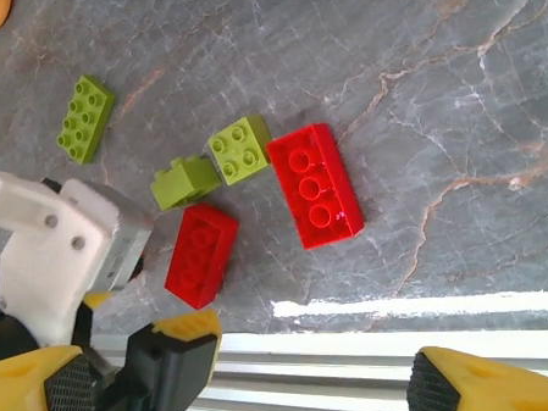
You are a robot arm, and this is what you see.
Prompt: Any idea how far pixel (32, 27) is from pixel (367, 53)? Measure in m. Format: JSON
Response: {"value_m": 0.286}

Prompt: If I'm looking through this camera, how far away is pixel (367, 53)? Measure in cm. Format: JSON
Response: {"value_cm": 25.4}

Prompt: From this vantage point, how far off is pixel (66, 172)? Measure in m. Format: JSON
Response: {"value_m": 0.391}

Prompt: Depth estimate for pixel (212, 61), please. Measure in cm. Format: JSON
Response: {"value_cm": 30.1}

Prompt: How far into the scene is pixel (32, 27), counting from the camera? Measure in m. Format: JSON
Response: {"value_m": 0.376}

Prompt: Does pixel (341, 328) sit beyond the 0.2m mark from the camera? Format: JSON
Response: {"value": true}

